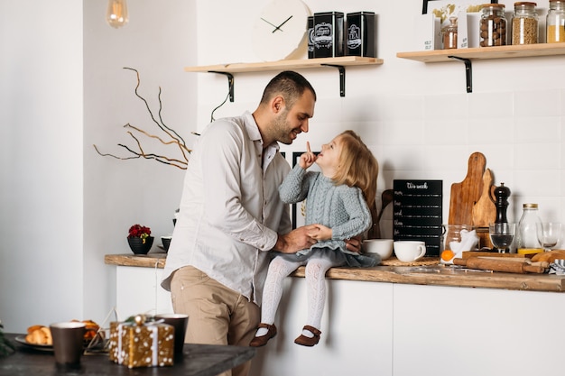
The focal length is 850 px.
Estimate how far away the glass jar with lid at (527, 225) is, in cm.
343.6
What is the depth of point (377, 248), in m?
3.465
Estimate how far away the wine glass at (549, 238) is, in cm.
334.6
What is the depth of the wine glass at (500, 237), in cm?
331.4
